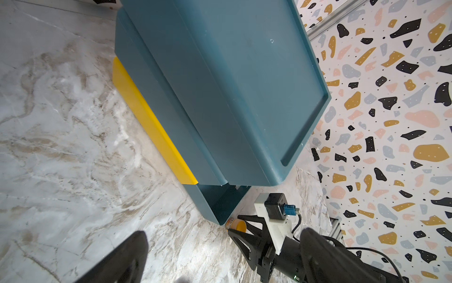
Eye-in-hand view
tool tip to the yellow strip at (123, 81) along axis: 18.1 cm
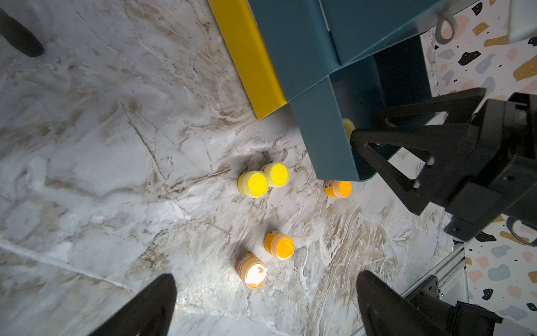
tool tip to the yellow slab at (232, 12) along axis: 21.1 cm
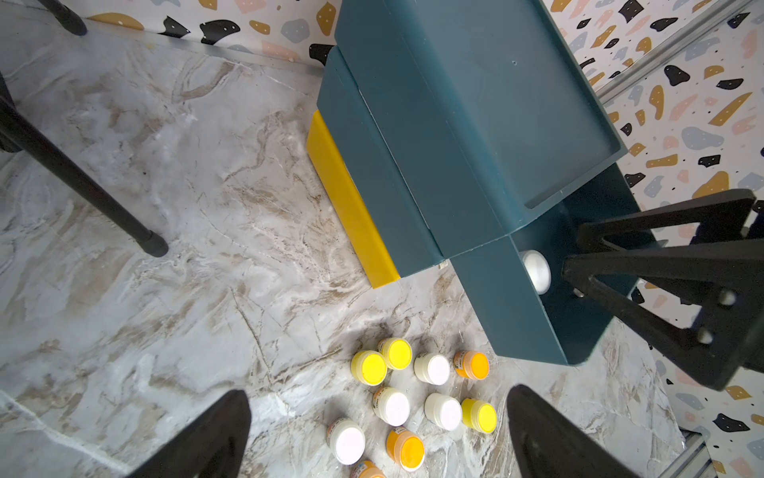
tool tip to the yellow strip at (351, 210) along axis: 23.8 cm
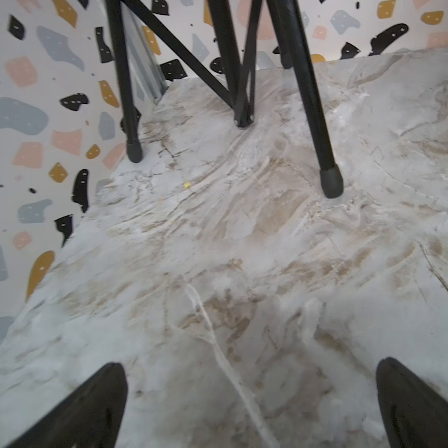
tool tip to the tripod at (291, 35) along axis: 14.7 cm
